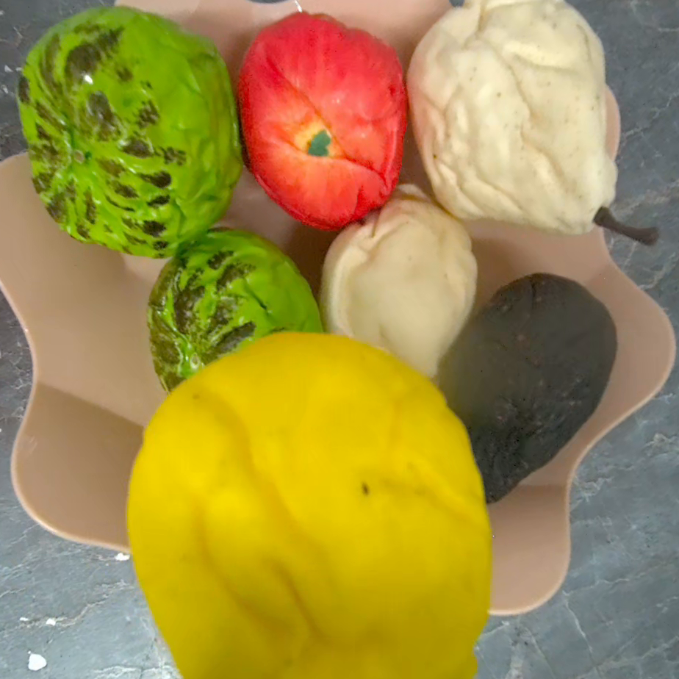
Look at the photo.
To fit around the red apple, the fingers should spread 5.7 cm.
Between the yellow fruit and the red apple, the nearer to the camera turns out to be the yellow fruit.
The distance separating the peach bowl at column 73, row 288 and the red apple at column 322, row 104 is roughly 11.5 cm.
The distance from the camera to the peach bowl is 19.4 cm.
